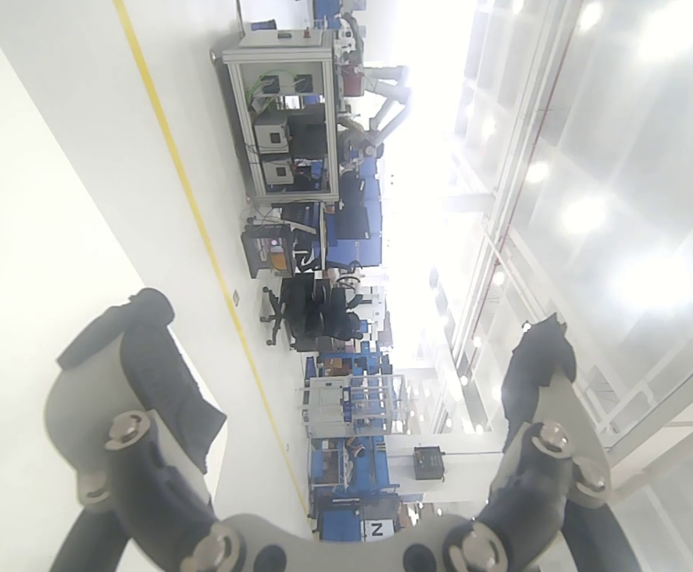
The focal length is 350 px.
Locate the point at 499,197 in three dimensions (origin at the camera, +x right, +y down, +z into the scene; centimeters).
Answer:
(262.0, -147.1, 602.5)

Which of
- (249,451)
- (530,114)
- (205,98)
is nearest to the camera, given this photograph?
(205,98)

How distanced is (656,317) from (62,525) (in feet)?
16.68

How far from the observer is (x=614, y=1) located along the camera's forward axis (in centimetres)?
399.6

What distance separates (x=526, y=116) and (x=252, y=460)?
5.79 m

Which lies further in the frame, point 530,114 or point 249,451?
point 530,114

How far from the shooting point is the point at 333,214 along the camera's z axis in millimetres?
3885

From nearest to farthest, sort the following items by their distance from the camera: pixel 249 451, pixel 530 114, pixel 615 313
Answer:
1. pixel 249 451
2. pixel 615 313
3. pixel 530 114

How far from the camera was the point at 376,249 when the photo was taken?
167.46 inches

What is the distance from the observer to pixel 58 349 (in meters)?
0.41

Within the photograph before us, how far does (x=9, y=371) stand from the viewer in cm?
34.6

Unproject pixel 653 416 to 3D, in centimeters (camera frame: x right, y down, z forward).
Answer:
(360.1, 154.7, 387.2)

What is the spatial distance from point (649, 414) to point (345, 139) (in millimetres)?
4715

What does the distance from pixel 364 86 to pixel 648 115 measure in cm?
293.9

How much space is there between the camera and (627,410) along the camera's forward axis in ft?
14.23

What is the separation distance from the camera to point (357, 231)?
392.6 cm

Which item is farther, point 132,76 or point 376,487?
point 376,487

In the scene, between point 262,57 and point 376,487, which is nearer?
point 262,57

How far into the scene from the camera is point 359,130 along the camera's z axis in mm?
3849

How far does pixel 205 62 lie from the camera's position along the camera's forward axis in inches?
106.84

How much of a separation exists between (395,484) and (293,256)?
463.7 cm

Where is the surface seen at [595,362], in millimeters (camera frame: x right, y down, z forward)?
(3450, 1084, 4653)

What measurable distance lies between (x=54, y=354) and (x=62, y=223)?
15.5 centimetres
